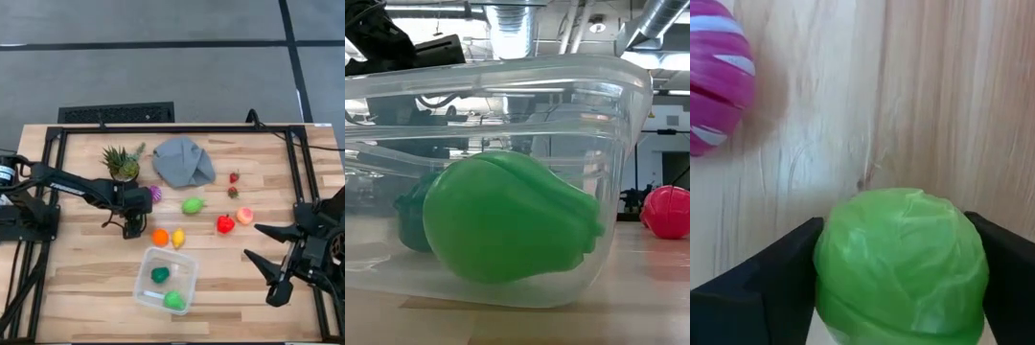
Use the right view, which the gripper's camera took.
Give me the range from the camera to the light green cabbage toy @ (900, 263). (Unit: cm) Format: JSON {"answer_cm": 7.1}
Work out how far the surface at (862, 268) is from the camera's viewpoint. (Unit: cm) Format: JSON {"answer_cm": 7.2}
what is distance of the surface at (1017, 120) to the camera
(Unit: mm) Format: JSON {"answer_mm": 106}
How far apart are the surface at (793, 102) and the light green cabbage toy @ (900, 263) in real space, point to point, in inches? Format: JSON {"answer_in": 2.7}
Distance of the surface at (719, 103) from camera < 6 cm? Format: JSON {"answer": false}
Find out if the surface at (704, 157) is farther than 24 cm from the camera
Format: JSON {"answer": false}
